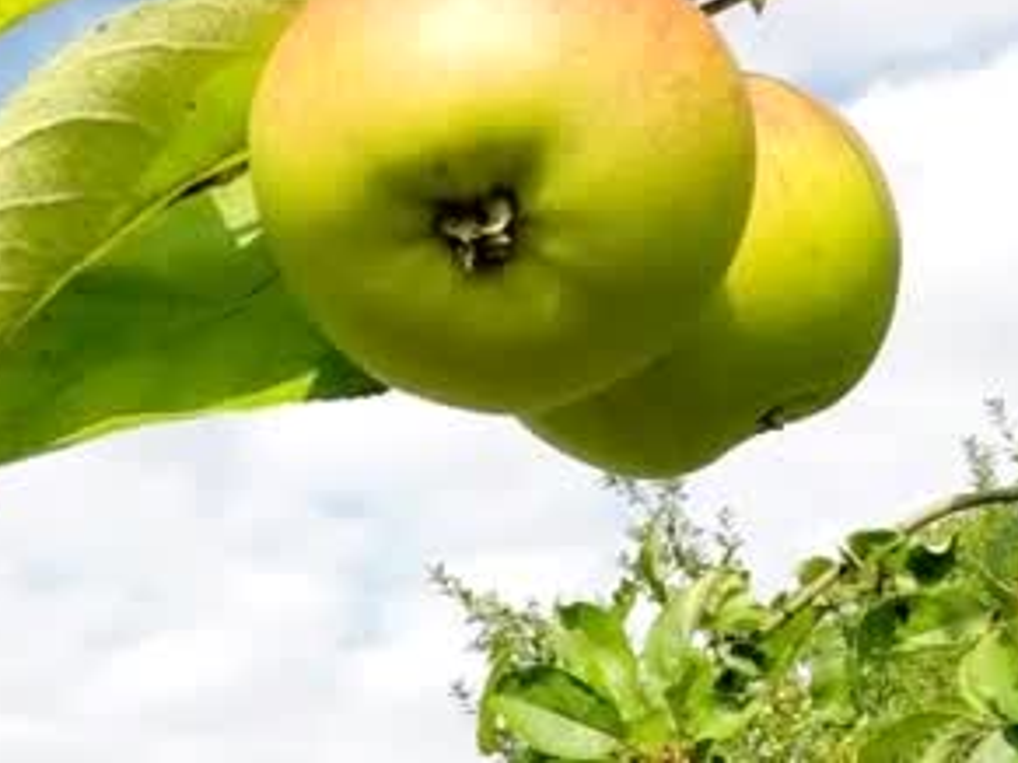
(1) Would you say the thin twig located at (918, 526) or the ripe apple located at (502, 166) is farther from the camera?
Solution: the thin twig
